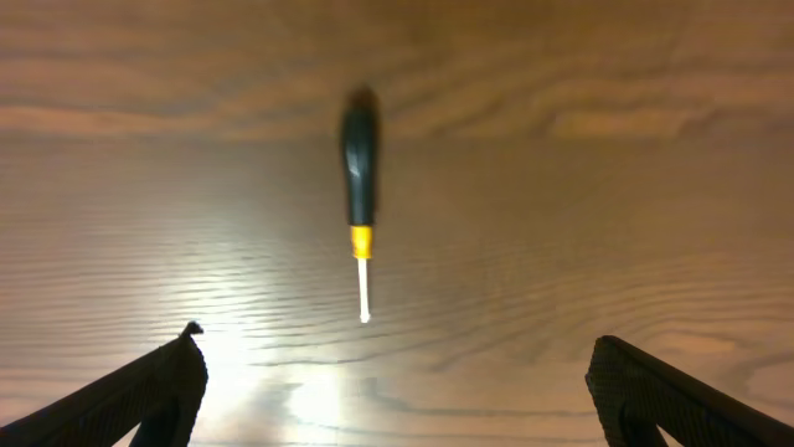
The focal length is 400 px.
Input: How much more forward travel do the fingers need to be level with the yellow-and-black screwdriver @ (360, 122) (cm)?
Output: 17.6 cm or so.
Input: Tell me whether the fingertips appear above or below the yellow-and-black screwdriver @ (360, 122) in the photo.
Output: In the photo, the fingertips are below the yellow-and-black screwdriver @ (360, 122).
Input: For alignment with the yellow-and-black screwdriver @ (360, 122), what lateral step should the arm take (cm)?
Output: That's 2.1 cm left.
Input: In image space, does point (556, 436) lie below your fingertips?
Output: Yes.
